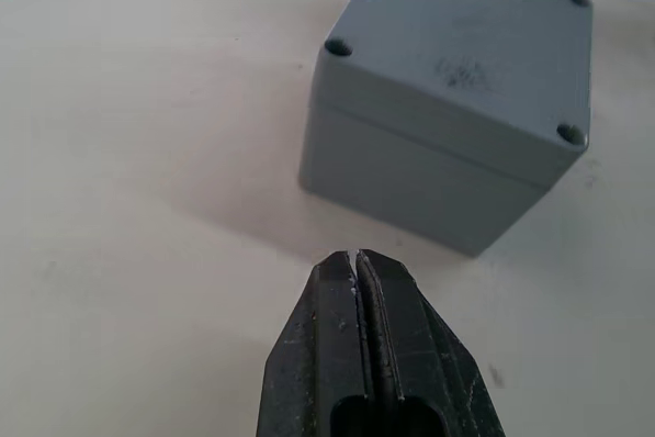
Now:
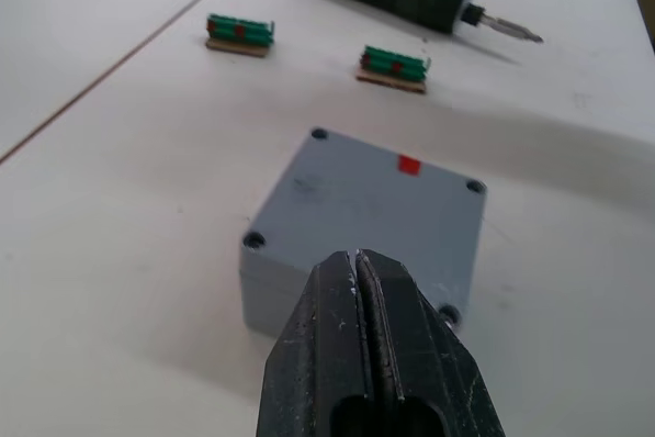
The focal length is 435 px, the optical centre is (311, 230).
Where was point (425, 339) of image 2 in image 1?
on the gripper
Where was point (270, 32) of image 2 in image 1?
out of view
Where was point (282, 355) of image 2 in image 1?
on the gripper
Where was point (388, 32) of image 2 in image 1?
out of view
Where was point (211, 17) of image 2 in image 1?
out of view
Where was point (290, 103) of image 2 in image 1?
out of view
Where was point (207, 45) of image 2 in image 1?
out of view
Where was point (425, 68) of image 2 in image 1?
out of view
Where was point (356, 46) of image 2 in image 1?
out of view
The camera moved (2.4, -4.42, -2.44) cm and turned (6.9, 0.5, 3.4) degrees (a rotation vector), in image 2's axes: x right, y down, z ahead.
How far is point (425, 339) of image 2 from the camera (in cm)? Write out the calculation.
Same point in image 1: it moves with the camera, so can't triangulate
Depth by eye ≈ 6.5 cm
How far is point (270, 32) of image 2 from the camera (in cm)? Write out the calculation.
Same point in image 1: out of view, so can't triangulate
Depth by eye ≈ 30.8 cm
